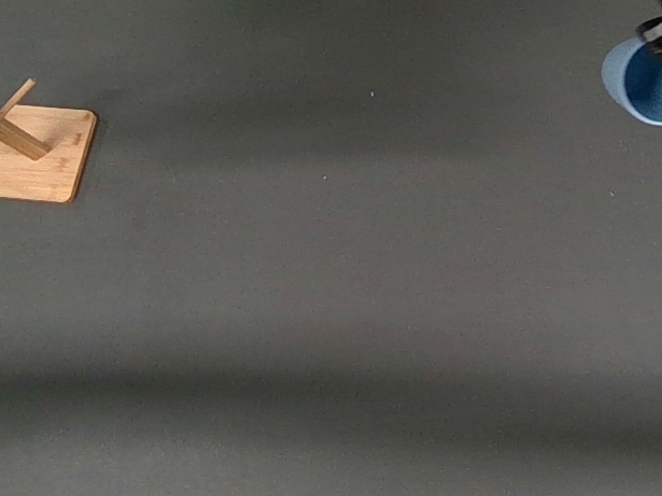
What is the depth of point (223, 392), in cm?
99.9
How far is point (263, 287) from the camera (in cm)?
105.1
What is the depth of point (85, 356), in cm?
101.7
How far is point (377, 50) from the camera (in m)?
1.183
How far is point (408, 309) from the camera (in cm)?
103.2
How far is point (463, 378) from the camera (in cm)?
99.6
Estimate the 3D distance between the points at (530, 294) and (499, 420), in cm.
18.0
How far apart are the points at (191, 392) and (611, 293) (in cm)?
62.2
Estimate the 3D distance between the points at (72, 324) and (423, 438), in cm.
54.0
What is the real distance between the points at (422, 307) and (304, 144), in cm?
32.0
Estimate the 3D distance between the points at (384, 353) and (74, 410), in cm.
44.5
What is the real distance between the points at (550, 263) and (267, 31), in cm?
60.7
